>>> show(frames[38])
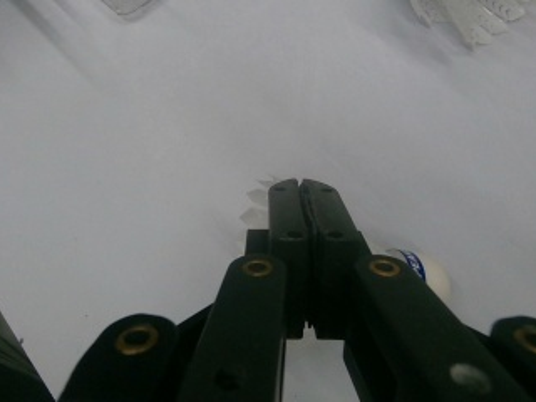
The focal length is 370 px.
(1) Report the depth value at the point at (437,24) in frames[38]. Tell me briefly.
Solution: Somewhere near 19.8 cm.
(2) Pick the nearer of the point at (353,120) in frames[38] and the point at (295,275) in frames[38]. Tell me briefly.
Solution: The point at (295,275) in frames[38], it seems.
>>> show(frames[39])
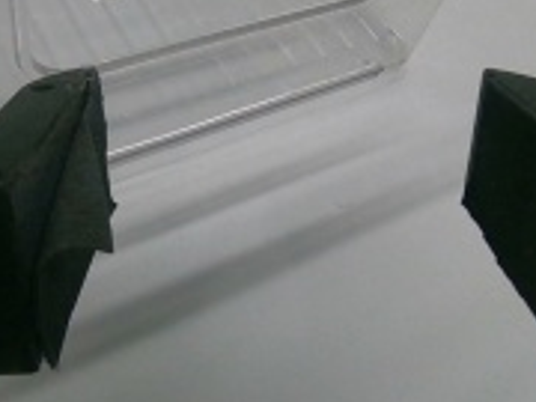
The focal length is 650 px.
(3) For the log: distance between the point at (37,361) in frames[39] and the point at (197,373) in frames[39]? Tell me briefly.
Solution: Looks like 6.3 cm.
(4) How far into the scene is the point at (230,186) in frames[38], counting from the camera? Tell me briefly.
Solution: About 17.6 cm from the camera.
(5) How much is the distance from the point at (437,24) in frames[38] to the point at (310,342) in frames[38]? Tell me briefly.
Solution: Roughly 17.9 cm in a straight line.
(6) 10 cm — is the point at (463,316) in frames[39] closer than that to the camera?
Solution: no
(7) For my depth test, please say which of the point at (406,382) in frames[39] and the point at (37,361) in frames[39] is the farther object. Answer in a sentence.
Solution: The farther one is the point at (406,382) in frames[39].
